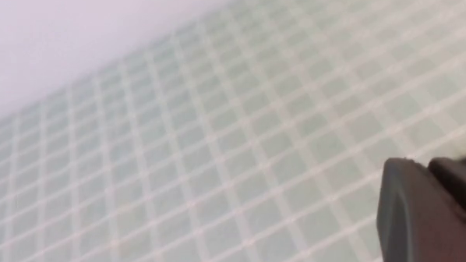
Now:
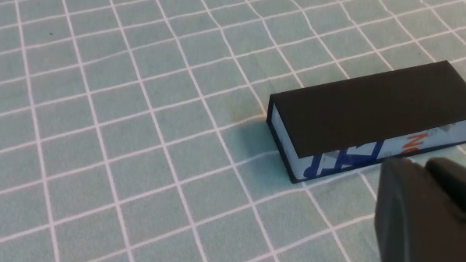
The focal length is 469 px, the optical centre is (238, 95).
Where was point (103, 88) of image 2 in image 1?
[291, 179]
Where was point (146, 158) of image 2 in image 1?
[343, 239]
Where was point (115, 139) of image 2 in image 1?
[313, 225]
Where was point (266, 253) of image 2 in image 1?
out of view
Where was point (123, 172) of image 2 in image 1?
[328, 254]
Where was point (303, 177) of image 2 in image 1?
out of view
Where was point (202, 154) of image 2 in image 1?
hidden
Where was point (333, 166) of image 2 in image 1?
out of view
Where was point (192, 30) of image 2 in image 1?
[353, 109]
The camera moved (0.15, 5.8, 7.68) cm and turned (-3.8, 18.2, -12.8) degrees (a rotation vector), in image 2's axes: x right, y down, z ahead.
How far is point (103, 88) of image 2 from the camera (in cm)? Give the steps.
Same point in image 1: (291, 179)
Lens distortion: small
With the camera's turn undone = (291, 179) rotated by (3.8, -18.2, 12.8) degrees = (125, 142)
Disparity in y = 142 − 88 = 54 px
Pixels from centre = 142 − 95 = 47 px
Depth = (focal length × move down − pixels from centre × move ahead) / disparity = (469 × 5.8 − 47 × 7.68) / 54 = (2720.2 − 360.96) / 54 = 2359.24 / 54 = 43.7 cm
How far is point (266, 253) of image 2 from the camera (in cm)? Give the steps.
Same point in image 1: out of view, so can't triangulate
Depth by eye ≈ 34.3 cm
